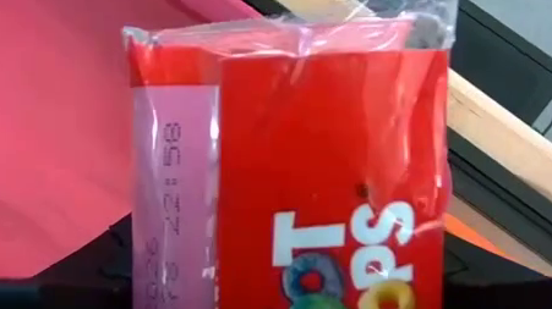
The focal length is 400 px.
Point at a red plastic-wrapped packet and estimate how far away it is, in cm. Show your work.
Location: (295, 182)
Edge pixels: (137, 168), (447, 168)
Size in pixels = 447 - 137 = 310 px
True size ≈ 4.1 cm
Depth = focal length · true size / size in pixels = 400 · 4.1 / 310 = 5.3 cm
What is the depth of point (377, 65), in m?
0.050
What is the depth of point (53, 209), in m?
0.188
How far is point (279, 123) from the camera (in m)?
0.052
